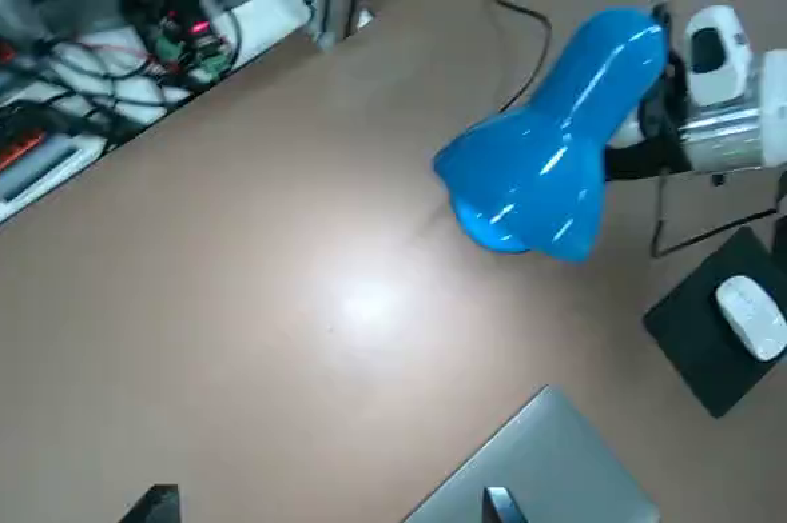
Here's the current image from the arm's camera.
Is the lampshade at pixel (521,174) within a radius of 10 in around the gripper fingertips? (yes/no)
yes
